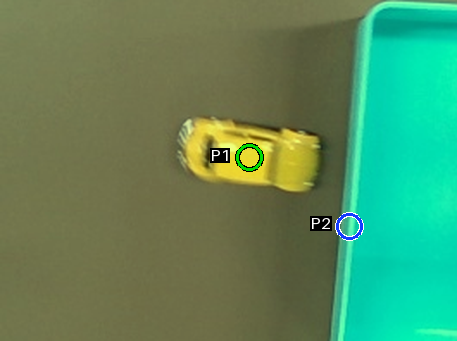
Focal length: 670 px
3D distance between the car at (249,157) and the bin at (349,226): 0.094 m.
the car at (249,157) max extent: 0.111 m.
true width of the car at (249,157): 0.047 m.
